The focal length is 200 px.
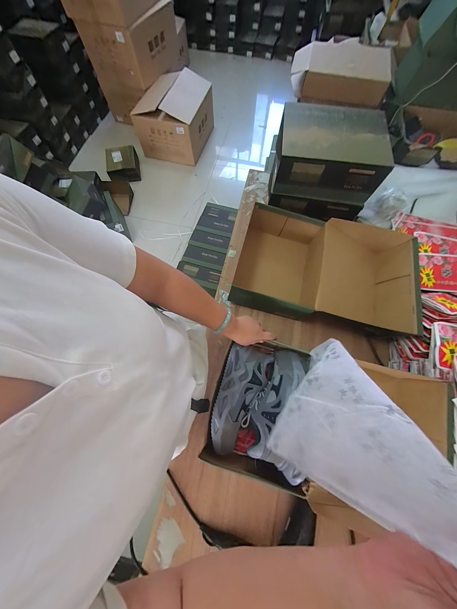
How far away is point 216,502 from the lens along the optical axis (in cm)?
51.9

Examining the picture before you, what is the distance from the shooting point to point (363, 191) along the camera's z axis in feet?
2.19

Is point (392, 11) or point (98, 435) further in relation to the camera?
point (392, 11)

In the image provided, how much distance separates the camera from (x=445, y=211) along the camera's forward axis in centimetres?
82.8

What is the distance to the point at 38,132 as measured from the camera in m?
1.70

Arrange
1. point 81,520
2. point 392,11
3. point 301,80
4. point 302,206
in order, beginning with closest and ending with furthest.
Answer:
point 81,520
point 302,206
point 301,80
point 392,11

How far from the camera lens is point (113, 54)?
5.798 feet

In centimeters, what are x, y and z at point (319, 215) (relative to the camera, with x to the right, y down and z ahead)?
(34.3, -33.6, 76.9)

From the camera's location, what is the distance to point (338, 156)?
1.967 feet

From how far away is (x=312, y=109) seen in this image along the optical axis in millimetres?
664

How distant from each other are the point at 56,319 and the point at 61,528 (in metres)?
0.14

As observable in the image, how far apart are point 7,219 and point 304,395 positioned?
0.43m

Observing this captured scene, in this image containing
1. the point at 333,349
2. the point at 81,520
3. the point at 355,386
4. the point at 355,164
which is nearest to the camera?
the point at 81,520

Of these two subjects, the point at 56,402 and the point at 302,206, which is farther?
the point at 302,206

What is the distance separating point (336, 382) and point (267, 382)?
23.8 cm

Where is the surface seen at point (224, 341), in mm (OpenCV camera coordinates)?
(-12, 121, 671)

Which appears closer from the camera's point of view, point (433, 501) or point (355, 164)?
point (433, 501)

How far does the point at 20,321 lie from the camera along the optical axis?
147 mm

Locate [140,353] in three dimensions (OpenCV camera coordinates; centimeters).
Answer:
(-9.5, 5.3, 22.1)

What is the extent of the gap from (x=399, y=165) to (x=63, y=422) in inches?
49.13

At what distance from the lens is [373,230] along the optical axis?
696 millimetres

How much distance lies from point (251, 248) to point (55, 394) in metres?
0.72

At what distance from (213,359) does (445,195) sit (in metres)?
1.13
